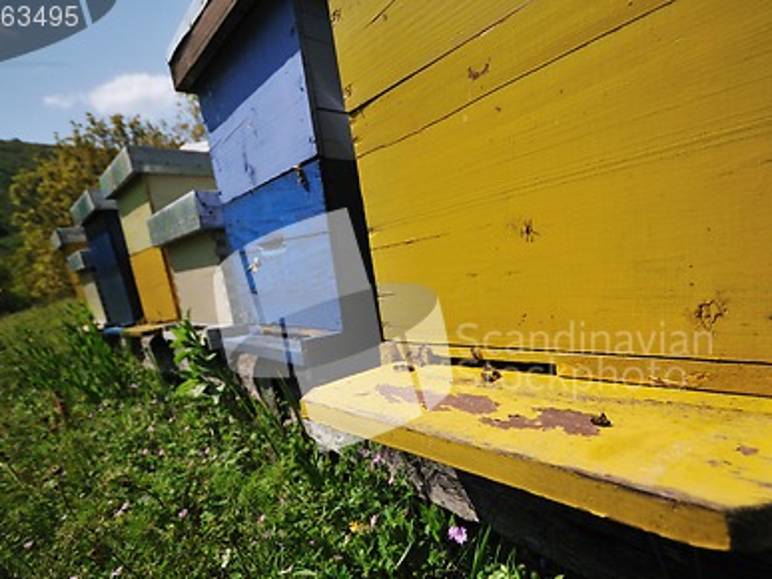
Question: What distance separates the blue beehive near (108, 256) from the camera? I need it in cm. A rough figure will do.
Answer: 211

Question: Range to the wooden hive box near (136, 208)? I need it in cm. A rough figure will do.
Answer: 166

Question: Camera distance of point (601, 310)? I need it in cm. A rough figure will do.
Answer: 56

Question: Compute the depth of point (611, 58) in camera coordinates. I need it in cm. A rough figure will do.
Answer: 51

Question: Check whether the distance from the camera to point (631, 266) is below 100 cm.
Answer: Yes

Question: Checking: how far is point (633, 156) from my camera right now? I need it in cm. A rough figure will do.
Answer: 52

